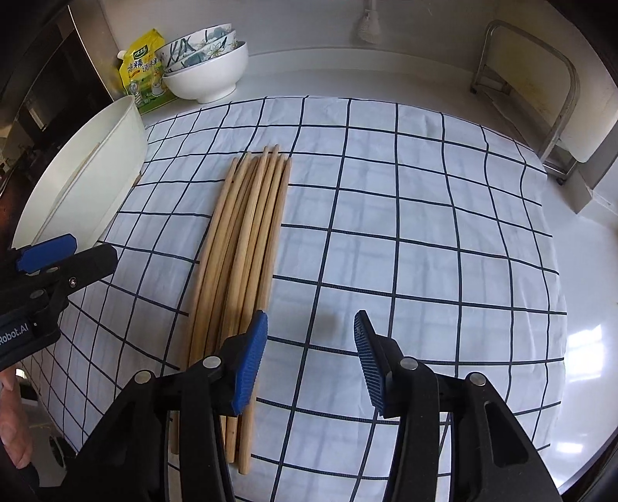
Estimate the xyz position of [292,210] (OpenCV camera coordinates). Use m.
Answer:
(-0.013, -0.039, 0.172)

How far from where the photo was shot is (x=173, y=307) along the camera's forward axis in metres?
0.148

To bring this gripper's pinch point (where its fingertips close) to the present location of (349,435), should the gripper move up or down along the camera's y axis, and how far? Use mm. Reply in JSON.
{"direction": "down", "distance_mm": 61}

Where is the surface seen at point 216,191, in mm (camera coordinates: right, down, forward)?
(-81, -62, 188)

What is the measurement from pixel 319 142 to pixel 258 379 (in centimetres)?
19.9

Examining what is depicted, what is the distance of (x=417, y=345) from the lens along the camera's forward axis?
4.94 inches

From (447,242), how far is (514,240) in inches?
2.86

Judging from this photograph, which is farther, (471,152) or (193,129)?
(193,129)

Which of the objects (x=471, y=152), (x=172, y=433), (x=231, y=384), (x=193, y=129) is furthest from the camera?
(x=193, y=129)

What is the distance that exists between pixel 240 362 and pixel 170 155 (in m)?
0.259

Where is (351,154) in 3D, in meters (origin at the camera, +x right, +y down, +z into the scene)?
(0.036, -0.096, 0.192)

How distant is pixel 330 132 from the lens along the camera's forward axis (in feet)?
0.662

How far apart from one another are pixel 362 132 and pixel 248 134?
115mm

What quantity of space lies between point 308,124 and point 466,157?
159mm

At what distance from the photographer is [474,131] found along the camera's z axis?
0.543 feet

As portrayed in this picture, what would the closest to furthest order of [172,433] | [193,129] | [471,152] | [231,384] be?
[231,384] < [172,433] < [471,152] < [193,129]

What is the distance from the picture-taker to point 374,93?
250 mm

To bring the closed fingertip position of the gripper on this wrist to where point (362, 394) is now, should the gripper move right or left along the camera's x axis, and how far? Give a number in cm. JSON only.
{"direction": "right", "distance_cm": 2.8}

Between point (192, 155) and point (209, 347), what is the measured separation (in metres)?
0.199

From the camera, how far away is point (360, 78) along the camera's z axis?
0.897 ft

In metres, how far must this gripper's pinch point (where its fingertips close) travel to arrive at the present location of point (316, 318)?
0.010

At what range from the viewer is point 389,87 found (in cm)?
25.8

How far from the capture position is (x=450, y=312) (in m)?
0.130

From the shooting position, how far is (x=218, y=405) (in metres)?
0.064

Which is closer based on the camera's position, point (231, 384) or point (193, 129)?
point (231, 384)

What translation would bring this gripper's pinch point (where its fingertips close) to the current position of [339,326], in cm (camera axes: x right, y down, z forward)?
(1.6, 0.1, 0.6)

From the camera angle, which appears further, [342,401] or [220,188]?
[220,188]
